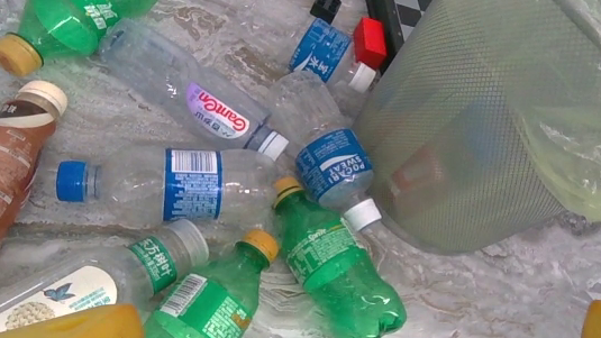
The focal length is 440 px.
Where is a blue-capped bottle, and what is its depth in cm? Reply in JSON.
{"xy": [180, 184], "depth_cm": 32.8}
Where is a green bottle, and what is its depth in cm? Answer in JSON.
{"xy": [337, 274], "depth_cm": 34.8}
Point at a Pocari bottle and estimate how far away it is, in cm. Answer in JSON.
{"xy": [325, 162], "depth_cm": 39.6}
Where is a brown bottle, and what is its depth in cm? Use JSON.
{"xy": [16, 157], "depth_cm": 29.6}
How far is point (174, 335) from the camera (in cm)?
27.4
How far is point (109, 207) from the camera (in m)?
0.32
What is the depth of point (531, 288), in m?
0.50
